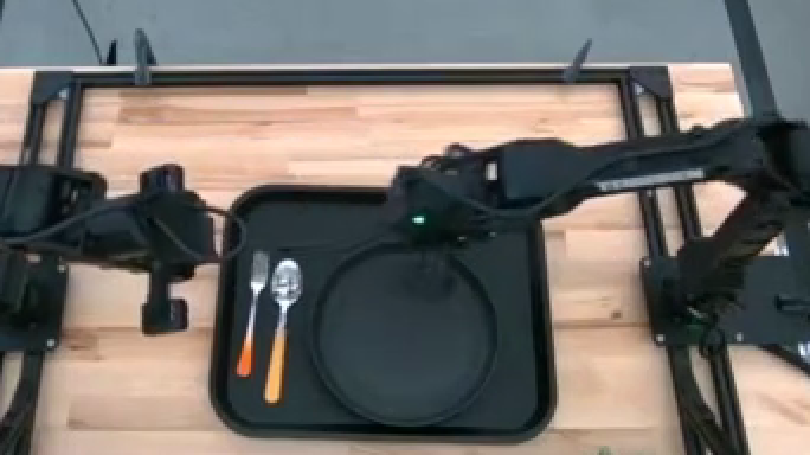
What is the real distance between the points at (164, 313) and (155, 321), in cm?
1.5
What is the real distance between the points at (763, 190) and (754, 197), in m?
0.013
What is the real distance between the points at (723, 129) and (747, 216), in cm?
16.0
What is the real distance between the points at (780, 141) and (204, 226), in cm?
55.2
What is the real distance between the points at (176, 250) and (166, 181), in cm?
9.4
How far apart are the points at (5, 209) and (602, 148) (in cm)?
53.9
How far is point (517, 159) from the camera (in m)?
0.715
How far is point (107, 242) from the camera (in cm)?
67.9
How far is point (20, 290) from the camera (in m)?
0.925
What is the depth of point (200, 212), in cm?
75.8
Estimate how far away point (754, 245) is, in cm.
81.3
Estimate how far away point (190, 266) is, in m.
0.809
